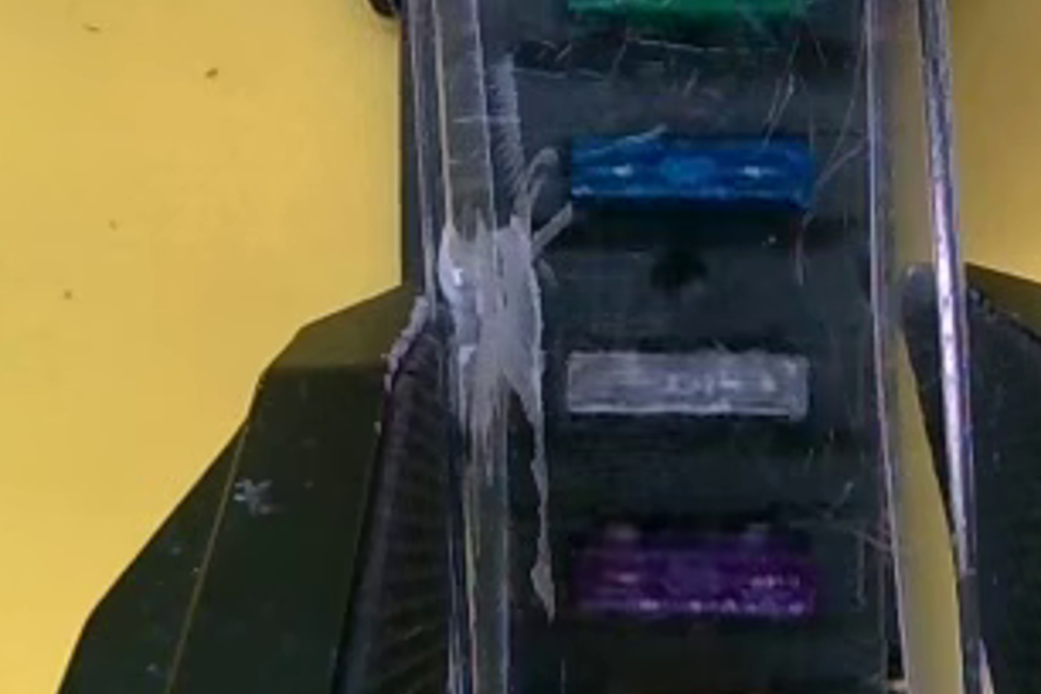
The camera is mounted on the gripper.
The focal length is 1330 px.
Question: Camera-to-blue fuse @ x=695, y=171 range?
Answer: Approximately 9.6 centimetres.

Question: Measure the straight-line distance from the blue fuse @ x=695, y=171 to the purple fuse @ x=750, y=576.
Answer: Approximately 3.0 centimetres.

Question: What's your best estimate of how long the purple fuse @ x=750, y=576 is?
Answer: Approximately 1.8 centimetres.

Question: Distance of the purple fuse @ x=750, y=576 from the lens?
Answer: Approximately 9.8 centimetres.

